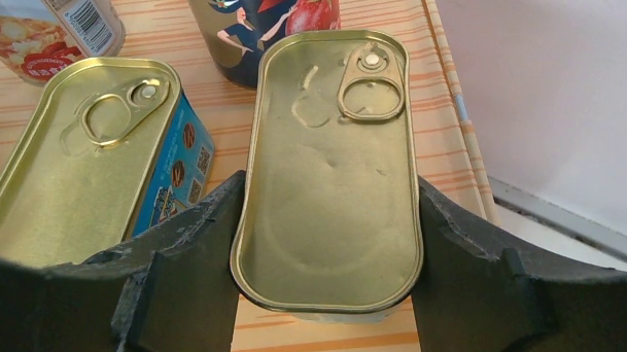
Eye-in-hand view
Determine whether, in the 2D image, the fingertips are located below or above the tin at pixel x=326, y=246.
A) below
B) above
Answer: B
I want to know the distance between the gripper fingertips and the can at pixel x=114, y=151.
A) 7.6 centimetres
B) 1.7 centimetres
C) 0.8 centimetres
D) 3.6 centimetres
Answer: A
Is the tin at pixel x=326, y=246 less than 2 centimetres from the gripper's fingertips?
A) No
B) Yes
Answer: A
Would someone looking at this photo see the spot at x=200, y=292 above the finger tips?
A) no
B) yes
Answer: A
